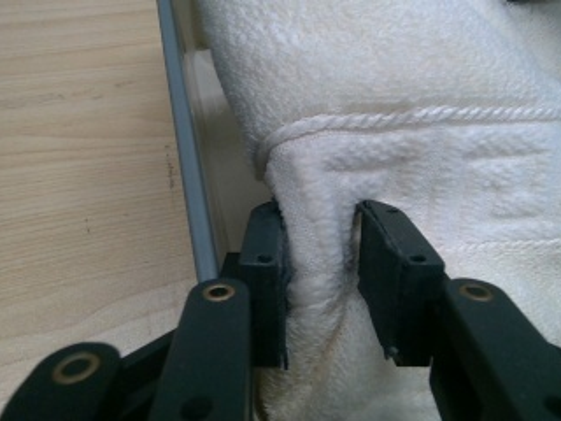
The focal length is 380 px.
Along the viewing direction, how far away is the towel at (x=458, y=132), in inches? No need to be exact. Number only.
4

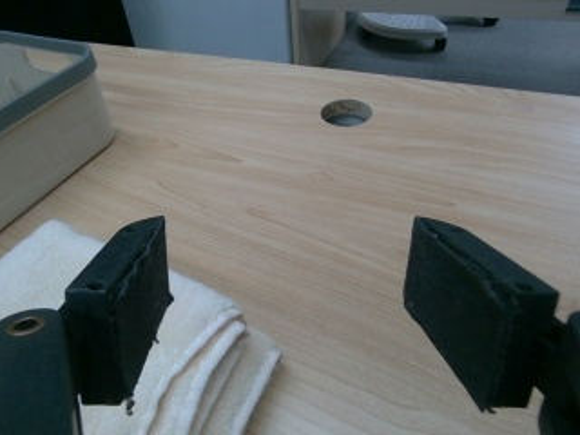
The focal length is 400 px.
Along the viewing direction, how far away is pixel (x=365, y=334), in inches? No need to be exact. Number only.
9

